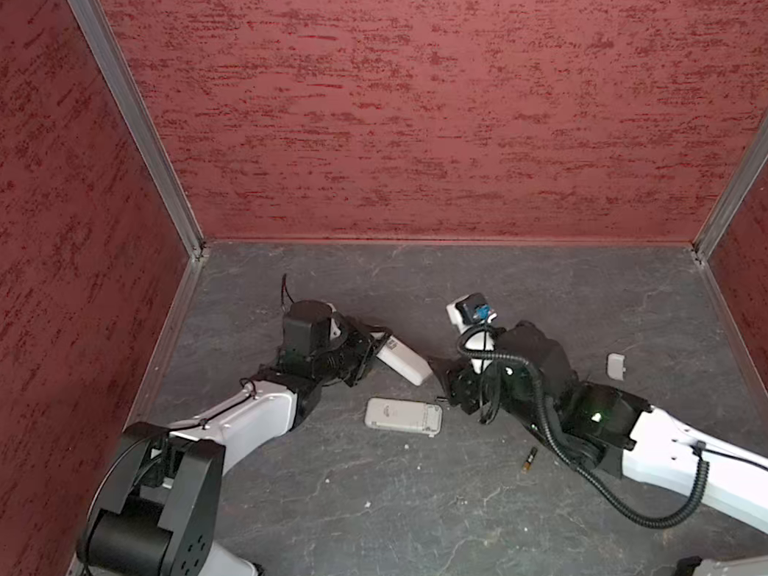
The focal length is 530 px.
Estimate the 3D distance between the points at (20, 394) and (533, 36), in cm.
94.8
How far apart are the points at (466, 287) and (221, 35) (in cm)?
65.9
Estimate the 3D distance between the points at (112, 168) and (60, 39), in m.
0.216
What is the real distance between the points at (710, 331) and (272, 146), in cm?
96.5
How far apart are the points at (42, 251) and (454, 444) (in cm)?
70.9
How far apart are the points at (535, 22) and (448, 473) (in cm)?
76.2
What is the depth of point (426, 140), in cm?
105.3
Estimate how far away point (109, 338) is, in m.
0.946
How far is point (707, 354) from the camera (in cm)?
105.6
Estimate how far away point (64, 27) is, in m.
0.833
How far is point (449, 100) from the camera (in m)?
0.979
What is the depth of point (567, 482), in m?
0.887
